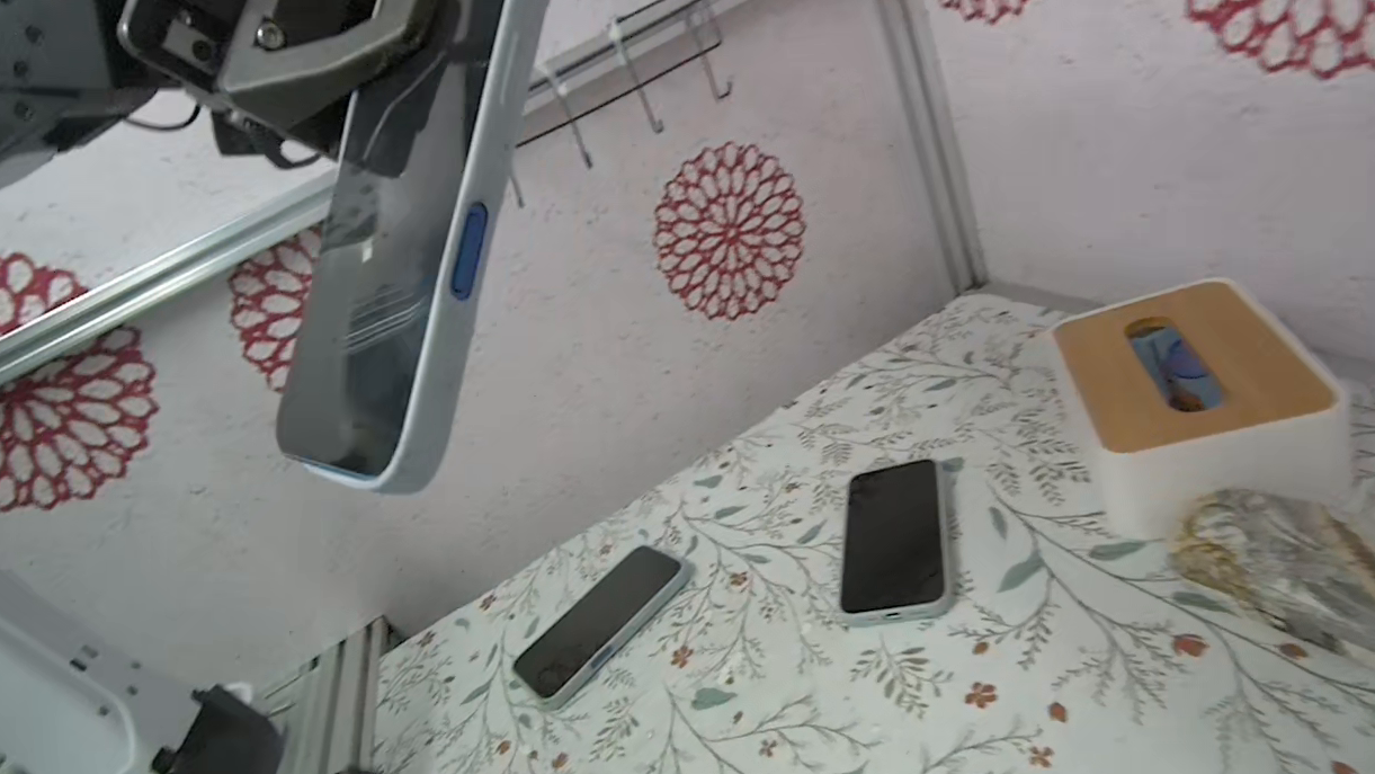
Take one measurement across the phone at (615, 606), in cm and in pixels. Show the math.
True span: about 14.5 cm
Edge pixels: (531, 689), (667, 555)
Apparent span = sqrt((667 - 531)^2 + (689 - 555)^2) = 191 px
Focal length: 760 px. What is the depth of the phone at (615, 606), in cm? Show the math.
Depth = focal length * true span / apparent span = 760 * 14.5 / 191 = 57.7 cm
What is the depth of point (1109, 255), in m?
0.69
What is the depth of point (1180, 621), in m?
0.41
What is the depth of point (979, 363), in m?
0.70
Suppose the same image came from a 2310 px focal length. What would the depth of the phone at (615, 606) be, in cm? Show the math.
Depth = focal length * true span / apparent span = 2310 * 14.5 / 191 = 175.4 cm
